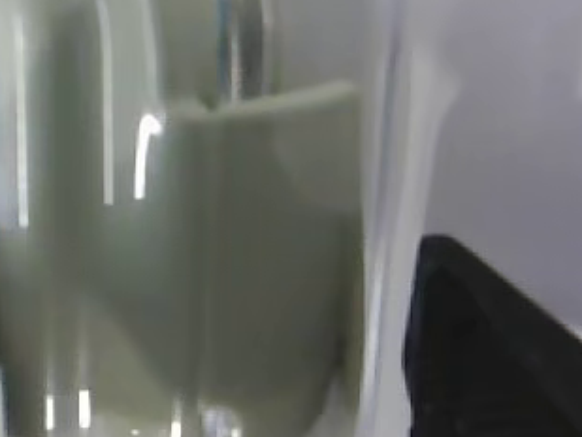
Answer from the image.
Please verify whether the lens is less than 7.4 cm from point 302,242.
no
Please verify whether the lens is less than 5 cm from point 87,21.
no
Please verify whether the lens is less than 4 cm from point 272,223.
no
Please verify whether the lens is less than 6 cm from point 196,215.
no
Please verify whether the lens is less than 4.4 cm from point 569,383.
no
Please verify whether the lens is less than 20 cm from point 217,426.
yes
